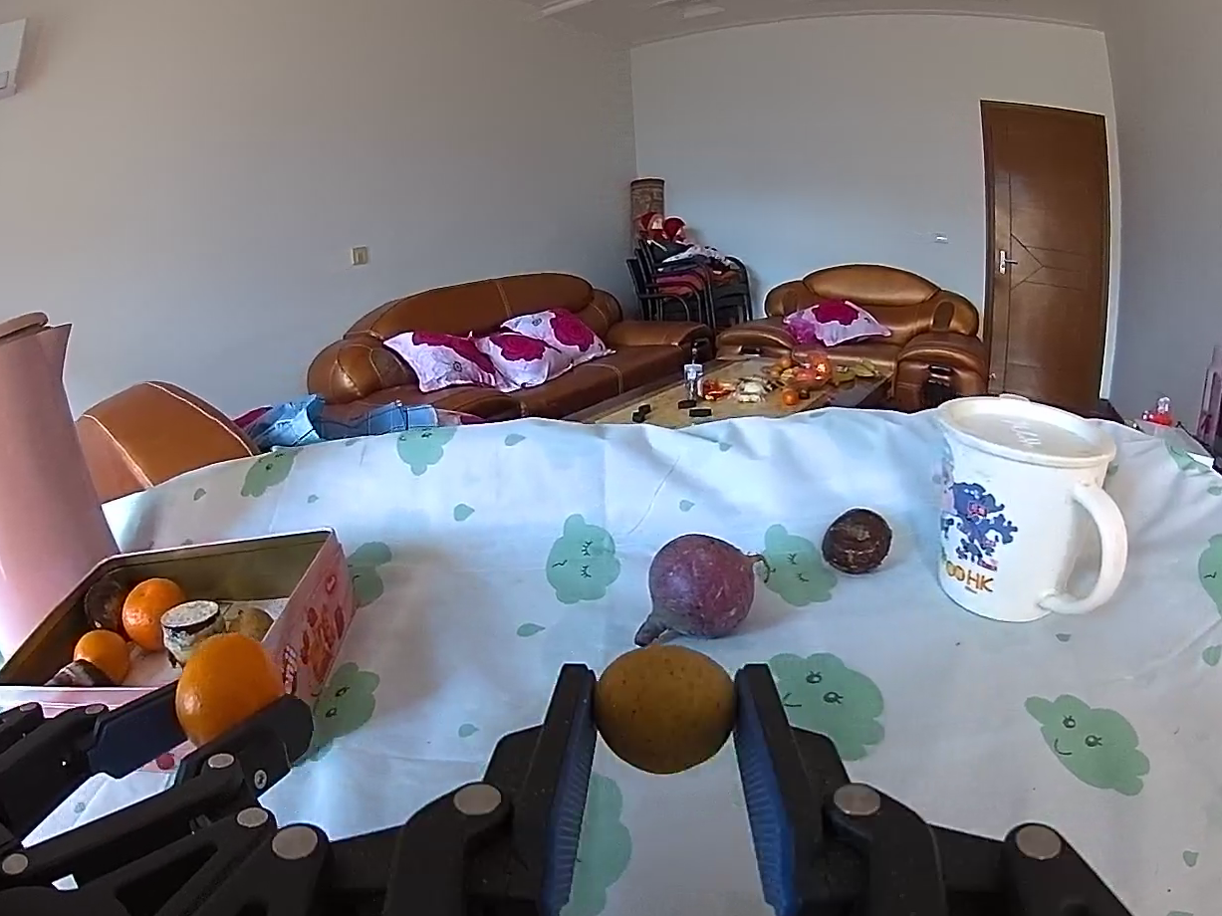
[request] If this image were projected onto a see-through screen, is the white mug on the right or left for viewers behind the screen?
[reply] left
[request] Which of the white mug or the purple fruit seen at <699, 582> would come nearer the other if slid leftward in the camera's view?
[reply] the white mug
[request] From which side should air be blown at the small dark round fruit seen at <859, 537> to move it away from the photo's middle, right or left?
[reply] left
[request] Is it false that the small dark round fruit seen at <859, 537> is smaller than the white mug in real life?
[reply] no
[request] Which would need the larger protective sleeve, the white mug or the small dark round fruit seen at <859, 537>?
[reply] the white mug
